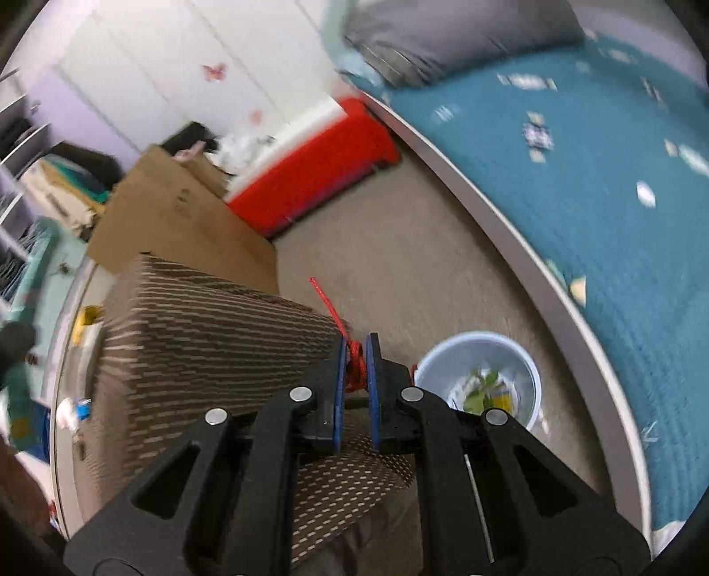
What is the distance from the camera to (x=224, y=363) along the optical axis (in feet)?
0.72

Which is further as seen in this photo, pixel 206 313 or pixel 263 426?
pixel 206 313

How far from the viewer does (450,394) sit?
624 mm

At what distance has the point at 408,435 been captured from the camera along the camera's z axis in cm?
6.1

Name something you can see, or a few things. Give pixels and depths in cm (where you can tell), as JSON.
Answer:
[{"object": "pale blue bin", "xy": [479, 380], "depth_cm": 60.5}, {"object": "thin red cord", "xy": [328, 305]}]

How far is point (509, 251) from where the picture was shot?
17.10 inches

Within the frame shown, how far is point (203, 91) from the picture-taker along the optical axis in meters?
0.98

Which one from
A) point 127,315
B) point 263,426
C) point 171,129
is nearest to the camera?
point 263,426

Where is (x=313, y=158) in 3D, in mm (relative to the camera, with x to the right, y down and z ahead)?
(-184, -495, 1101)

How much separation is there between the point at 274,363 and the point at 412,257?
742 mm

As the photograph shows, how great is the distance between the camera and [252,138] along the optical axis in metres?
1.22

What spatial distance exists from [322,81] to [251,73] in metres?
0.37

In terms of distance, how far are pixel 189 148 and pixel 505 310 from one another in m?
1.42

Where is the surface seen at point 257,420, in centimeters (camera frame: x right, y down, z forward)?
(-2.7, 4.0, 6.2)

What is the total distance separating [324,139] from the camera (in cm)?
104.8

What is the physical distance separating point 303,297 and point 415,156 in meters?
0.84

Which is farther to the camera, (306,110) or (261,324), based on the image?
(306,110)

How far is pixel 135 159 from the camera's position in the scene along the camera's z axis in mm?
1038
